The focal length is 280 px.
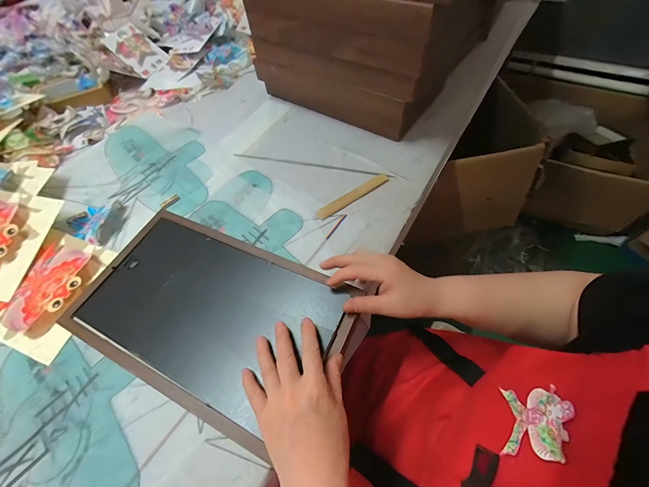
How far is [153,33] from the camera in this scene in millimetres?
855

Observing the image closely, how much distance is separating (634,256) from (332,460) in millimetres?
1356

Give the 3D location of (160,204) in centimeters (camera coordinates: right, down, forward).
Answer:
(-29.9, -7.2, 51.8)

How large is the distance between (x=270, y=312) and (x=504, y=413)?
25.1 cm

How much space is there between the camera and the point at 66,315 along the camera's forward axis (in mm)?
373

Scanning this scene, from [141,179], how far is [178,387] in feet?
1.408

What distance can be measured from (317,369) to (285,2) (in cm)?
56.0

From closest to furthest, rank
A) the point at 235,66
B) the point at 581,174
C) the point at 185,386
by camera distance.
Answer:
the point at 185,386 < the point at 235,66 < the point at 581,174

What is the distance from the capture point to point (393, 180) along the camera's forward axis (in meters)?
0.505

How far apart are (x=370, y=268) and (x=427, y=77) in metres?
0.510

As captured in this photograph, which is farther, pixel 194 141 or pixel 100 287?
pixel 194 141

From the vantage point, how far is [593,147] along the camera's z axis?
1089 mm

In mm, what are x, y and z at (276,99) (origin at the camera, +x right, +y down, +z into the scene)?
(-112, -339, 669)

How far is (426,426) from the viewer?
1.161ft

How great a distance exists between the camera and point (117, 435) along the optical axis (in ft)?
1.101

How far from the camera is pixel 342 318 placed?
1.094 feet

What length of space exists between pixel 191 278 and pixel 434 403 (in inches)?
14.30

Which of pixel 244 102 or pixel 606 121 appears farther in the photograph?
pixel 606 121

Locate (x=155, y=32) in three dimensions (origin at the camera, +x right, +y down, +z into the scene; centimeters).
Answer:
(-50.6, -63.3, 85.3)

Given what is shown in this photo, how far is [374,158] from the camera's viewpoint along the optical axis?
52.8 centimetres

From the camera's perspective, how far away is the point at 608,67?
1100 mm

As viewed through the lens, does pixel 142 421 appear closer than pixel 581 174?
Yes

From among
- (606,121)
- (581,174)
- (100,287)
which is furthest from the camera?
(606,121)
